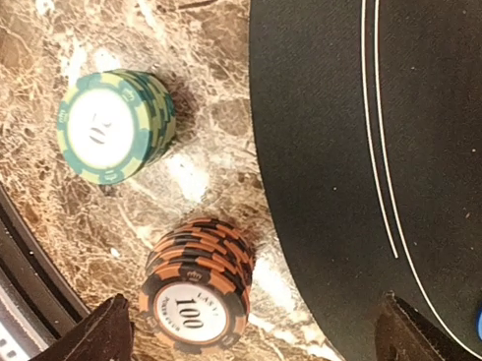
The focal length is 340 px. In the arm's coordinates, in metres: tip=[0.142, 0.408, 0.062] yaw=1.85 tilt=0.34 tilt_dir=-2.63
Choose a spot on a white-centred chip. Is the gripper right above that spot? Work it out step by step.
White-centred chip: pixel (190, 312)
Going straight down, the gripper lands at: (262, 262)
Error right in the image ~ -0.024 m
Error up in the image ~ -0.007 m
Image right, in the arm's axes = (cos(yaw), sin(yaw)) = (cos(1.85), sin(1.85)) = (-0.276, 0.961)
Image up, in the arm's axes = (-sin(yaw), cos(yaw)) = (-0.961, -0.276)
Move = error right * image right + error up * image up = -0.024 * (-0.276, 0.961) + (-0.007) * (-0.961, -0.276) = (0.013, -0.021) m
Goal = tip + move = (0.142, 0.408) + (0.013, -0.021) = (0.155, 0.387) m
Distance to move = sqrt(0.013**2 + (-0.021)**2) = 0.025 m
Lined up (within 0.02 m)? 0.025 >= 0.02, so no
